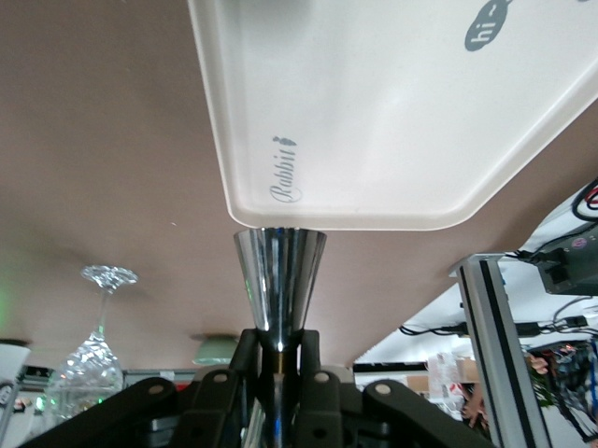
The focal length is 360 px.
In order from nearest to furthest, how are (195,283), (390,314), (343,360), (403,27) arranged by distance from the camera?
(403,27) → (195,283) → (390,314) → (343,360)

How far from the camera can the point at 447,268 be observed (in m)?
0.492

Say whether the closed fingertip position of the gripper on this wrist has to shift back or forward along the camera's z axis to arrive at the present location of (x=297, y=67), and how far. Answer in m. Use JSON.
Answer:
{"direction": "forward", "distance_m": 0.031}

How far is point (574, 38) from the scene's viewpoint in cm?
18.5

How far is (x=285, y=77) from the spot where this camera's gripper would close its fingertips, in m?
0.151

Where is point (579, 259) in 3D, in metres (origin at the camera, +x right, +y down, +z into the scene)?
(0.317, 0.036, 0.409)

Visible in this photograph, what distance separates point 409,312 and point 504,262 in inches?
10.14

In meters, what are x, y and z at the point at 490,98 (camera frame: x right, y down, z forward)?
(0.115, -0.079, 0.219)

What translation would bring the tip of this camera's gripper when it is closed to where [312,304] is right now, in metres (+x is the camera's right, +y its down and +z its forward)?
(0.029, 0.074, 0.479)

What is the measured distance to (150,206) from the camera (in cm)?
32.8

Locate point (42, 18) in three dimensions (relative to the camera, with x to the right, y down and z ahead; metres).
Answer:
(-0.122, -0.099, 0.170)

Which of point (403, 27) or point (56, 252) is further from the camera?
point (56, 252)

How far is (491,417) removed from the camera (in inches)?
15.17

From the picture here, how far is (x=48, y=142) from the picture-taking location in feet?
0.811

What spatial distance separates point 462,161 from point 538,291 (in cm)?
50.3

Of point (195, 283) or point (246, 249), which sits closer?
point (246, 249)

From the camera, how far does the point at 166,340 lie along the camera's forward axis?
3.034 ft

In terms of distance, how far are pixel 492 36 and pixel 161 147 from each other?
21.3 cm

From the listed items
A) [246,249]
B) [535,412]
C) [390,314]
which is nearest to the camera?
[246,249]

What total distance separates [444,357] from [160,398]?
1442 mm

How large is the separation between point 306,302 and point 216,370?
46 millimetres

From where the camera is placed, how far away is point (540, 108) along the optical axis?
0.227 meters

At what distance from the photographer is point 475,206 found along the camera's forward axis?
0.320 metres

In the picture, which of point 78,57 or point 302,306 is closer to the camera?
point 302,306

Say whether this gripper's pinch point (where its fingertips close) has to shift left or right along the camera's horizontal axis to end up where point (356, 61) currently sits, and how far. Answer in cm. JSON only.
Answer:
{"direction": "right", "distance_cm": 4.0}

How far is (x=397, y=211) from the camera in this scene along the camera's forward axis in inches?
13.51

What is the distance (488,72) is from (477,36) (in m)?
0.027
